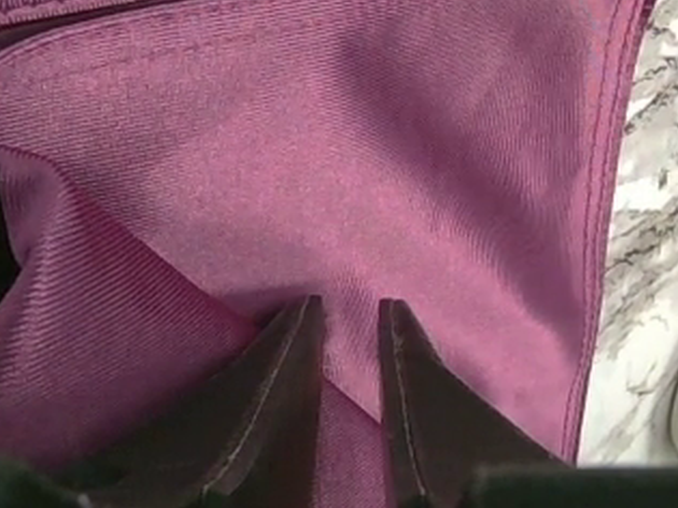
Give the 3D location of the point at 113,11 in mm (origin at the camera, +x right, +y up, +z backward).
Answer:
(-29, 31, -108)

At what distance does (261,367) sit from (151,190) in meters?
0.031

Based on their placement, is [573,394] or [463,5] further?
[573,394]

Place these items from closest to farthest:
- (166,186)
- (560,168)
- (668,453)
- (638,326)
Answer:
1. (166,186)
2. (560,168)
3. (638,326)
4. (668,453)

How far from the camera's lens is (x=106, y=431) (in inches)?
4.78

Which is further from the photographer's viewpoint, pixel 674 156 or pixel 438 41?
pixel 674 156

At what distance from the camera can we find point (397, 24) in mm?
142

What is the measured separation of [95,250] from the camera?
110 millimetres

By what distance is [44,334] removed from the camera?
0.107 metres

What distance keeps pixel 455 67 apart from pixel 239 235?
0.176 ft

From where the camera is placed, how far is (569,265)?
0.686 feet

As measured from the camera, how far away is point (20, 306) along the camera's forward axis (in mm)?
104

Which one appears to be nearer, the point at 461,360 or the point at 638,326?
the point at 461,360

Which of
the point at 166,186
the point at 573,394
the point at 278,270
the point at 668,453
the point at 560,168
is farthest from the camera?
the point at 668,453

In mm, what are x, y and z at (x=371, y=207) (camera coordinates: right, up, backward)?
(6, 9, -155)

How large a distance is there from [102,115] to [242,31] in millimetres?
24

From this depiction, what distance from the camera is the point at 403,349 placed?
115mm

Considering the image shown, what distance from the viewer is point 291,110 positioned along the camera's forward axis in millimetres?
134

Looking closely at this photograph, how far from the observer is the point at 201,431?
89 mm

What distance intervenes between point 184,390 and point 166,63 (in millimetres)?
49

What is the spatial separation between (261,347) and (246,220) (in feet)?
0.085

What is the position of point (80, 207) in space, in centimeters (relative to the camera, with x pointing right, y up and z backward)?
(-3.2, 0.6, -10.7)

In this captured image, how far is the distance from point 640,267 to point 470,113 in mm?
117
